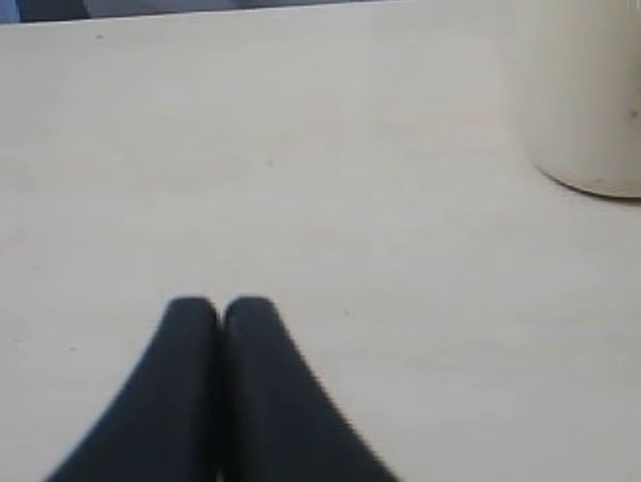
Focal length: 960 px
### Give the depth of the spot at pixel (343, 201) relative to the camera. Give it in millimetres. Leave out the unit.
476

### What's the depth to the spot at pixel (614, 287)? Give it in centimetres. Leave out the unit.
41.9

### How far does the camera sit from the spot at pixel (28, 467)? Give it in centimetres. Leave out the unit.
35.5

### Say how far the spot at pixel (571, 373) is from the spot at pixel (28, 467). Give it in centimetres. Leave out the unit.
20.3

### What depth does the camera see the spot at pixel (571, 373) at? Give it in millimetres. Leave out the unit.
383

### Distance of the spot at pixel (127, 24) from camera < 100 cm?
yes

